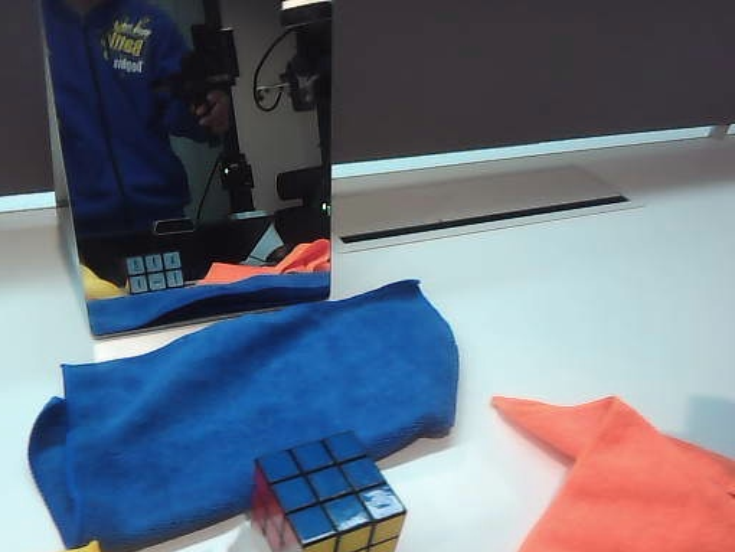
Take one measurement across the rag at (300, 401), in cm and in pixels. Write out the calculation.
Physical size ≈ 29.5 cm
Edge pixels: (33, 476), (458, 358)
Apparent size = √((458 − 33)² + (476 − 358)²) = 441 px
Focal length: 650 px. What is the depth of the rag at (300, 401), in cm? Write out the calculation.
Depth = focal length × physical size ÷ apparent size = 650 × 29.5 ÷ 441 = 43.5 cm
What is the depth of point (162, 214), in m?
0.479
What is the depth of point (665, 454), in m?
0.381
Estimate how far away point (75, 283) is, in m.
0.543
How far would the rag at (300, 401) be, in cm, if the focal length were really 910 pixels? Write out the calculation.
Depth = focal length × physical size ÷ apparent size = 910 × 29.5 ÷ 441 = 60.9 cm
